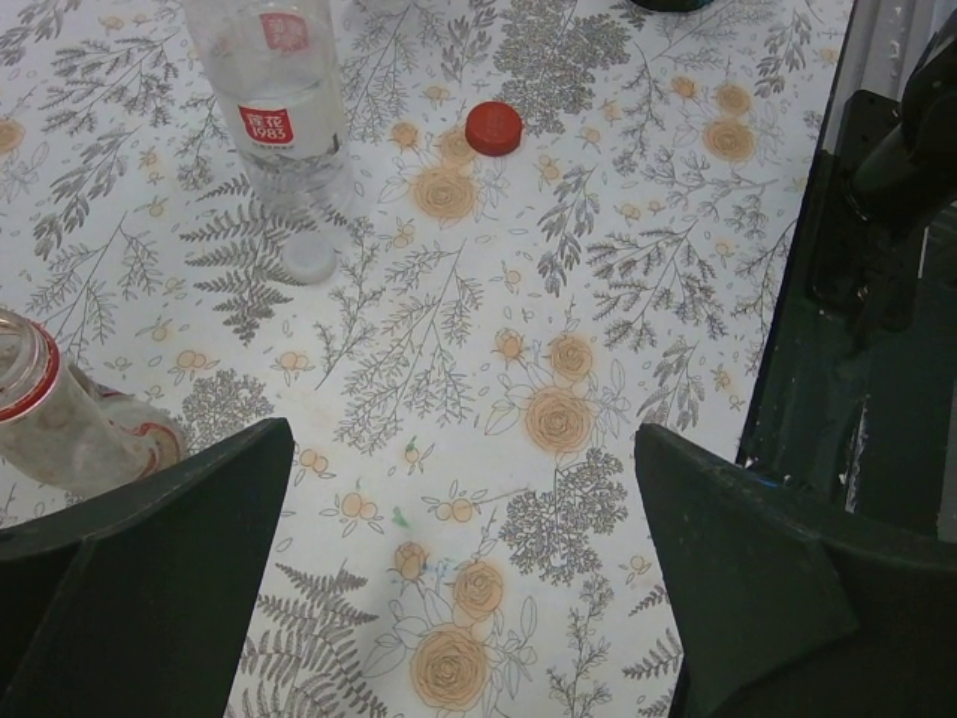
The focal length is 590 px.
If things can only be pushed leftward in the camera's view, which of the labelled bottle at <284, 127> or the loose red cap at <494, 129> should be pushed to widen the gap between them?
the labelled bottle
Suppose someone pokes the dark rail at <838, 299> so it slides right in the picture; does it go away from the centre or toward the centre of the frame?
away from the centre
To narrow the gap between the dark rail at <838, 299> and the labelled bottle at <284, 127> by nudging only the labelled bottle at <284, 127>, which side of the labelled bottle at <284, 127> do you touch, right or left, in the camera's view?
left
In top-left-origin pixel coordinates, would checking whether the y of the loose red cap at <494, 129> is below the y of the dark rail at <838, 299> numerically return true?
yes
